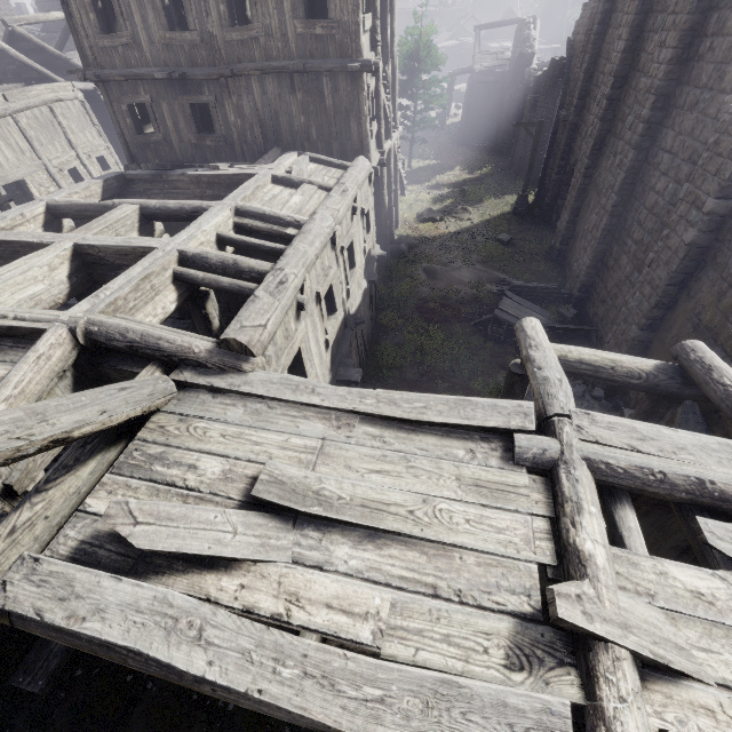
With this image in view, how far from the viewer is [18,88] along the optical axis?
2080 centimetres

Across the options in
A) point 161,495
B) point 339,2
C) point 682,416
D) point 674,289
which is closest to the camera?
point 161,495

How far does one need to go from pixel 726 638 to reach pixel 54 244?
396 inches

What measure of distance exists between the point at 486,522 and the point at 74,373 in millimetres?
5270

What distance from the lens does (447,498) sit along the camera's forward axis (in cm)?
339

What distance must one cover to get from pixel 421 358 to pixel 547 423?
8.77 metres

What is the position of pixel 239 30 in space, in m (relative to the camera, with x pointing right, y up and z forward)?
(-3.80, 10.10, 11.01)

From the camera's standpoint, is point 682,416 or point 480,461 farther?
point 682,416

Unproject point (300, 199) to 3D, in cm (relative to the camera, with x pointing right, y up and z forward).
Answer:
(-159, 402, 885)

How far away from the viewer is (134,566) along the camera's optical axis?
309 centimetres

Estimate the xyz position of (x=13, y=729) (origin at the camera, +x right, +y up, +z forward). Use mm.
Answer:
(-6086, -6263, 6312)

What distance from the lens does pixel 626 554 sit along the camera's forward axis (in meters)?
3.07

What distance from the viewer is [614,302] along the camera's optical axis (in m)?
12.1

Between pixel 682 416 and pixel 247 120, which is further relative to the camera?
pixel 247 120

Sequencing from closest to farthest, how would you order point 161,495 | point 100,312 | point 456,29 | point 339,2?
point 161,495, point 100,312, point 339,2, point 456,29

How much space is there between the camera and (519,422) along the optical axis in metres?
3.83

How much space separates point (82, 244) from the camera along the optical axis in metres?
6.59

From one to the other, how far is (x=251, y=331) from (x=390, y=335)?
929 centimetres

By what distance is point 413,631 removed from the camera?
2.68 metres

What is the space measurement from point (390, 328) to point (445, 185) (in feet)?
56.1

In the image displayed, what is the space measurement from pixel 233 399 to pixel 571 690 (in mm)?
3957

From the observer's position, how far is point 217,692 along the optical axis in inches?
110

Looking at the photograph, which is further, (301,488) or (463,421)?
(463,421)
